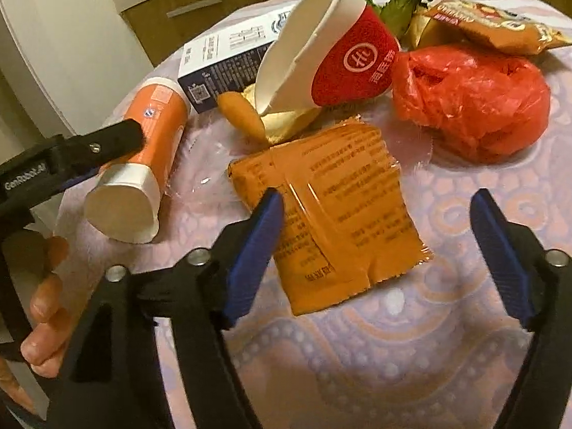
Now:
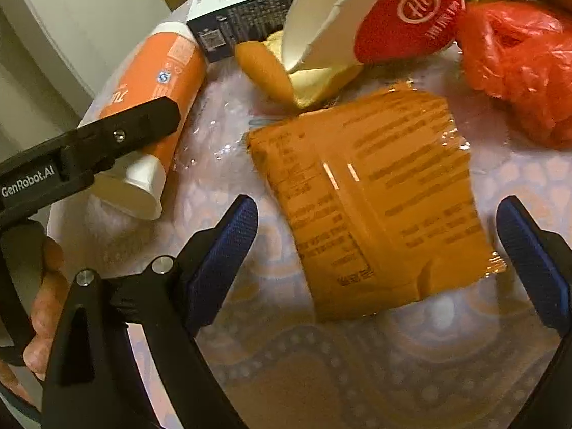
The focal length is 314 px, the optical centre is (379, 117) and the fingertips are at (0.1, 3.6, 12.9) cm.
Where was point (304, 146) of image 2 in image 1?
[273, 171]
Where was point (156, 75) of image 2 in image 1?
[143, 113]
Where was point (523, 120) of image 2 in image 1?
[452, 142]
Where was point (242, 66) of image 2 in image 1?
[224, 114]
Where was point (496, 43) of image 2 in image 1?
[418, 82]
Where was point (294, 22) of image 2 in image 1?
[263, 75]
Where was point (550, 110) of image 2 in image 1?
[468, 131]
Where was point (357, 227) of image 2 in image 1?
[317, 232]
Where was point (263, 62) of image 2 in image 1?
[241, 109]
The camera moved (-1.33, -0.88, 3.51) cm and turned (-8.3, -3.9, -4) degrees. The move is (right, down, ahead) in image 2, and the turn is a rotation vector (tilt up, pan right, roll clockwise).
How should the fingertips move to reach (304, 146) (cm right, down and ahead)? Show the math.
In image 1: (273, 171)
Lens distortion: too large to triangulate
Depth ~ 11.1 cm
Right of the camera = (x - centre x) * depth / focal length = (304 - 379) * 11.1 / 314 = -2.7 cm
Down from the camera = (y - centre y) * depth / focal length = (146 - 117) * 11.1 / 314 = 1.0 cm
From the fingertips = (right, down, depth) - fingertips = (-2.7, 1.0, 11.1) - (0.1, 3.6, 12.9) = (-2.8, -2.6, -1.8) cm
Would closing now pinch that exact spot? no
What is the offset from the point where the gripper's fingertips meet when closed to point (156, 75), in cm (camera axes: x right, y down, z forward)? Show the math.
In image 1: (143, 113)
Lens distortion: too large to triangulate
Depth ~ 14.2 cm
Right of the camera ~ -12.5 cm
Down from the camera ~ -2.4 cm
From the fingertips = (right, down, depth) - fingertips = (-12.5, -2.4, 14.2) - (0.1, 3.6, 12.9) = (-12.6, -6.0, 1.3) cm
Would closing now pinch that exact spot? no
